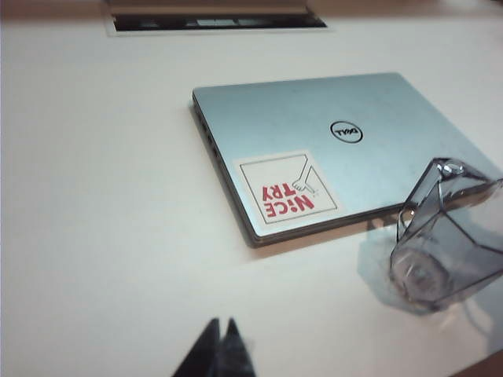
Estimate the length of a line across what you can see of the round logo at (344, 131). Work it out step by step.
True size ≈ 4.0 cm
Endpoints: (330, 126), (362, 137)
Apparent size = √((362 − 330)² + (137 − 126)²) = 34 px
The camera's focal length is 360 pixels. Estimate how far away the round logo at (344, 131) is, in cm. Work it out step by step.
Depth = focal length × true size ÷ apparent size = 360 × 4.0 ÷ 34 = 42.4 cm
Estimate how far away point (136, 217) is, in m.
0.328
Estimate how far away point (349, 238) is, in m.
0.351
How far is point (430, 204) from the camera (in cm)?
27.1
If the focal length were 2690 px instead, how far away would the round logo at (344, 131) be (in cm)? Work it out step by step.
Depth = focal length × true size ÷ apparent size = 2690 × 4.0 ÷ 34 = 316.5 cm
